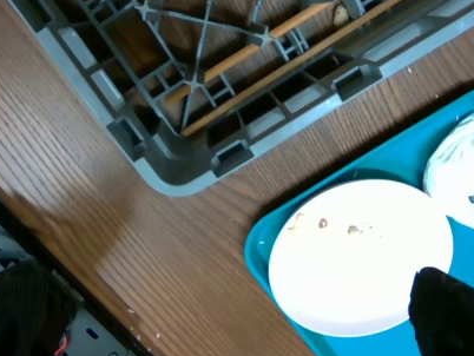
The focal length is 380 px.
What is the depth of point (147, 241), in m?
0.385
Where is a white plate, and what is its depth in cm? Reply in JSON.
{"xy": [366, 233], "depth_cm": 38.8}
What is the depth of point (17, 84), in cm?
32.7
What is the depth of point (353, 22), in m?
0.311
